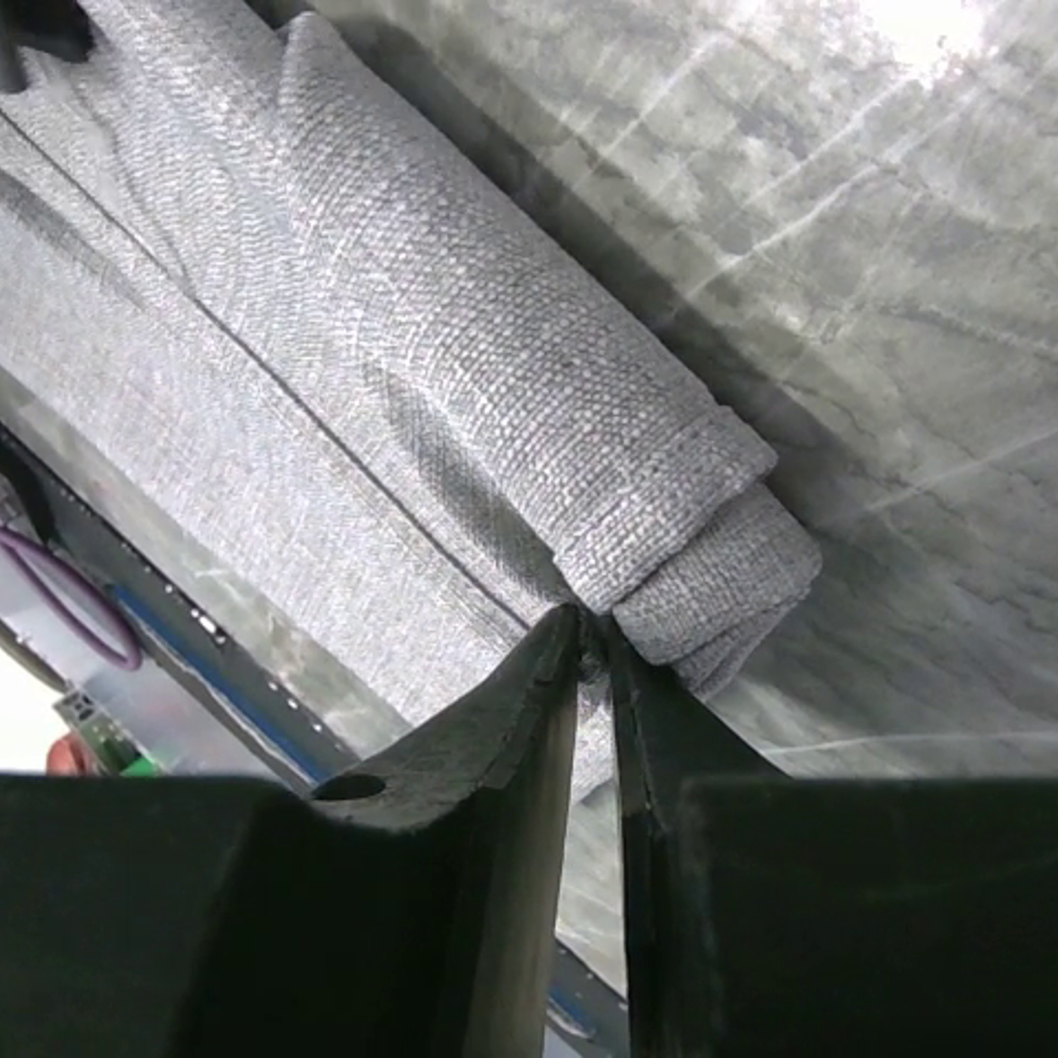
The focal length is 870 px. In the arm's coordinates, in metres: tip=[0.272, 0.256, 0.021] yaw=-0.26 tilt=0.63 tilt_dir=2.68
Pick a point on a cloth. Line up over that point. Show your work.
Cloth: at (208, 241)
Going straight down, the gripper lands at: (594, 631)
Error right in the picture ≈ -0.085 m
Error up in the picture ≈ 0.048 m
Picture right, in the arm's axes = (cos(yaw), sin(yaw)) = (cos(-0.26), sin(-0.26)) = (0.966, -0.257)
Picture up, in the arm's axes = (-sin(yaw), cos(yaw)) = (0.257, 0.966)
Move = error right * picture right + error up * picture up = -0.085 * (0.966, -0.257) + 0.048 * (0.257, 0.966) = (-0.070, 0.068) m
Goal = tip + move = (0.272, 0.256) + (-0.070, 0.068) = (0.202, 0.324) m
Length of the move = sqrt((-0.070)^2 + 0.068^2) = 0.098 m
Lined up already (within 0.02 m)? 0.098 >= 0.02, so no
